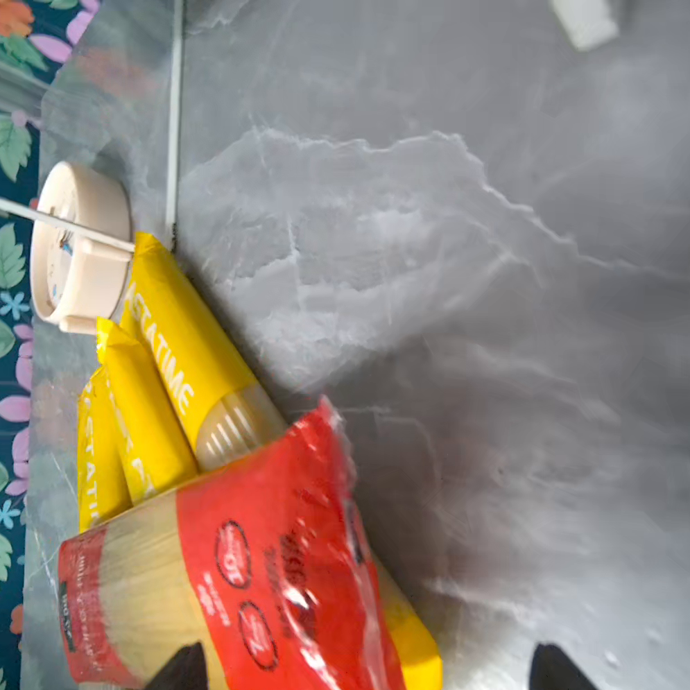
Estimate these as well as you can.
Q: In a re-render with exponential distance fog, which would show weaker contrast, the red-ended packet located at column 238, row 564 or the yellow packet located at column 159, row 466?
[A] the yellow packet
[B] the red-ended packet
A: A
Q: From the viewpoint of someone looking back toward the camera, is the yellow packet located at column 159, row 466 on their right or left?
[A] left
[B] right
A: B
